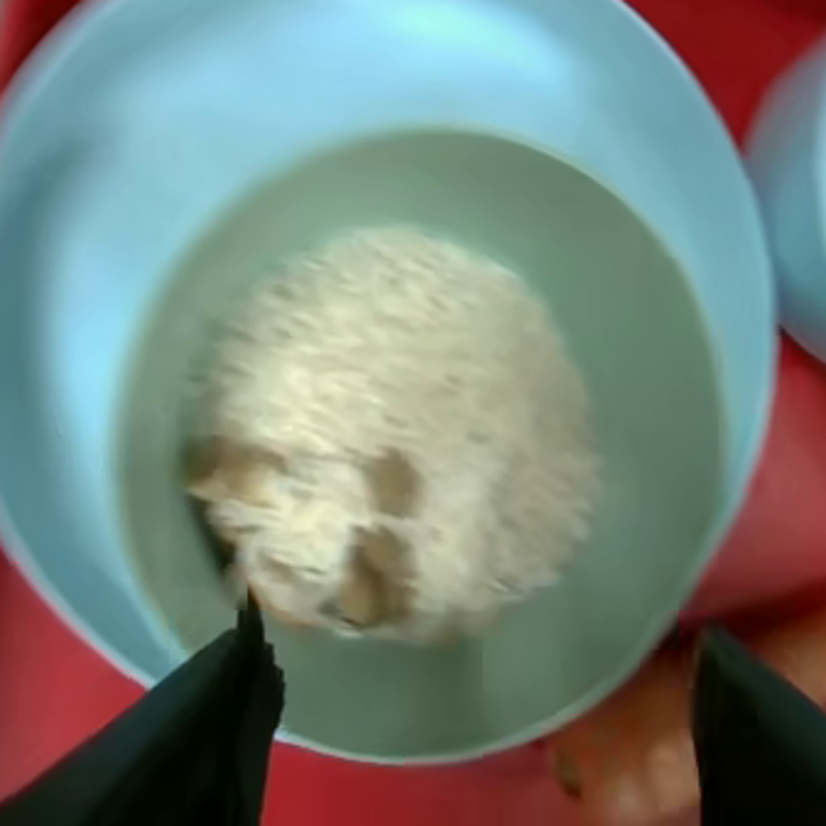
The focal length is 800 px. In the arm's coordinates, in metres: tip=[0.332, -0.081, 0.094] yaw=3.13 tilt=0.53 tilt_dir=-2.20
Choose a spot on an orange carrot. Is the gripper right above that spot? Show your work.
Orange carrot: pixel (621, 753)
Where the gripper would land: (364, 535)
Error right in the image ~ 0.061 m
Error up in the image ~ -0.056 m
Image right, in the arm's axes = (cos(yaw), sin(yaw)) = (cos(3.13), sin(3.13)) = (-1.000, 0.012)
Image up, in the arm's axes = (-sin(yaw), cos(yaw)) = (-0.012, -1.000)
Move = error right * image right + error up * image up = 0.061 * (-1.000, 0.012) + (-0.056) * (-0.012, -1.000) = (-0.060, 0.057) m
New position = tip + move = (0.332, -0.081) + (-0.060, 0.057) = (0.272, -0.024) m
Length of the move = sqrt((-0.060)**2 + 0.057**2) = 0.083 m
Lined up (within 0.02 m)? 0.083 >= 0.02, so no
